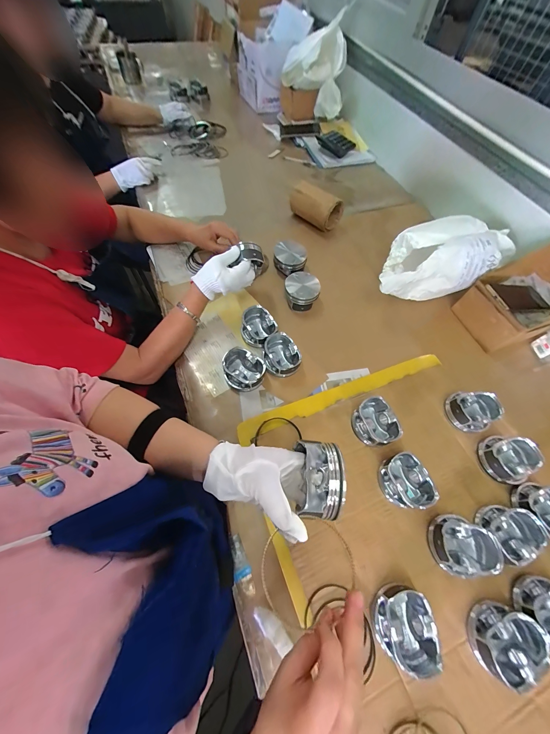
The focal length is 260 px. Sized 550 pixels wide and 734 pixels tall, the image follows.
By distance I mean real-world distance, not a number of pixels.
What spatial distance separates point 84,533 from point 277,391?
1.332 ft

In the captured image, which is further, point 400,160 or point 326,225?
point 400,160

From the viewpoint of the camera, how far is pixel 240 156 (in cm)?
98.9

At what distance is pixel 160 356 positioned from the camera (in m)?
0.51

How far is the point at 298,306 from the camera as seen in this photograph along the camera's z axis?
2.054 feet

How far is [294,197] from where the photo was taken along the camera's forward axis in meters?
0.76

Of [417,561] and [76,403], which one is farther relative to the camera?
[417,561]

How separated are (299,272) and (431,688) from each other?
0.75 meters

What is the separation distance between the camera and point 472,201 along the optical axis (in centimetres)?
78.4

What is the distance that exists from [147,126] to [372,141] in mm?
834

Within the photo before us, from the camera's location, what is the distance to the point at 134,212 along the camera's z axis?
0.64 m

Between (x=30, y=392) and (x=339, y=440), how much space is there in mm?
452

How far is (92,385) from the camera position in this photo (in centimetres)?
30.5

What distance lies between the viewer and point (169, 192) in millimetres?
803

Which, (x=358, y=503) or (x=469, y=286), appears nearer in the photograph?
(x=358, y=503)

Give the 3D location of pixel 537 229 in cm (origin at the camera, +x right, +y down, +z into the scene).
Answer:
(66.4, -34.8, 65.8)

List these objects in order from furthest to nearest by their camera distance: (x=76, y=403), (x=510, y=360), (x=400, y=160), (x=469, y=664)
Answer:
1. (x=400, y=160)
2. (x=510, y=360)
3. (x=469, y=664)
4. (x=76, y=403)

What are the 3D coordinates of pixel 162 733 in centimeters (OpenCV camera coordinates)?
(-7.2, 23.3, 16.6)

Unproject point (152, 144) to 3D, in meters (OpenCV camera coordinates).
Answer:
(-0.431, -0.780, 0.913)

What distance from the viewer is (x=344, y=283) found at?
720 millimetres

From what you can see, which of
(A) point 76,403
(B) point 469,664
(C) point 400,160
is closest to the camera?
(A) point 76,403

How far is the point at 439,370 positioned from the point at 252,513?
50.1cm

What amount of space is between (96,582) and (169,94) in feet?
5.30
